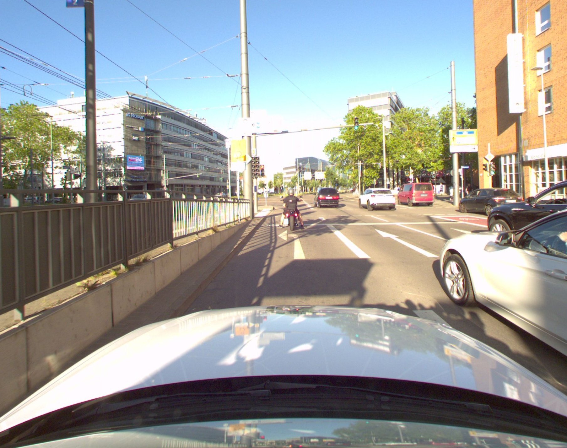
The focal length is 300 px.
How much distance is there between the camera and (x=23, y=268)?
2.39 metres

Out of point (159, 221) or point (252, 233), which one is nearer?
point (159, 221)

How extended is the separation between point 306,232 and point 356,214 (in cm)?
754

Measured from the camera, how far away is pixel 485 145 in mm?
26504

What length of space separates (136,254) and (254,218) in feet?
36.6

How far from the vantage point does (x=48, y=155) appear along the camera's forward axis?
57654mm

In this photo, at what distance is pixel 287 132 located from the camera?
800 inches

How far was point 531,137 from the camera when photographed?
835 inches

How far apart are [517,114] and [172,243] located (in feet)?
90.5

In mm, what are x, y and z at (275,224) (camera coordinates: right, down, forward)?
(-341, 3, 13401)

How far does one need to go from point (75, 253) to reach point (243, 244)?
19.3 feet

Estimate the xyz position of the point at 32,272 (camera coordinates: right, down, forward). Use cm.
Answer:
(-194, 37, 244)

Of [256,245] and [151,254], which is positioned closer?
[151,254]

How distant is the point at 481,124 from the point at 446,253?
2886cm

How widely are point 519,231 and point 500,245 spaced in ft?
0.93

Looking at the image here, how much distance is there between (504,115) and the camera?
23.7m

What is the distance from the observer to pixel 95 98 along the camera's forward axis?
3344mm

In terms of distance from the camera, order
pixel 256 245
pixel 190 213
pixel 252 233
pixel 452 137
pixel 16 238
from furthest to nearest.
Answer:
pixel 452 137, pixel 252 233, pixel 256 245, pixel 190 213, pixel 16 238

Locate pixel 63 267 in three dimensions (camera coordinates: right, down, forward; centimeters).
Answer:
(-195, 37, 278)

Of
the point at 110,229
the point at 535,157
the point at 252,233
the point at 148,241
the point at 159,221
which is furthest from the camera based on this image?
the point at 535,157

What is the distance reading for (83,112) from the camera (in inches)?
126

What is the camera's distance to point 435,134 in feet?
211

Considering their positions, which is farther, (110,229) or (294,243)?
(294,243)
